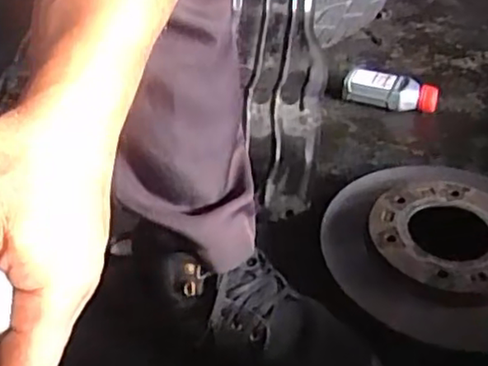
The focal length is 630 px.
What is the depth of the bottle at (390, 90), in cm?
103.6
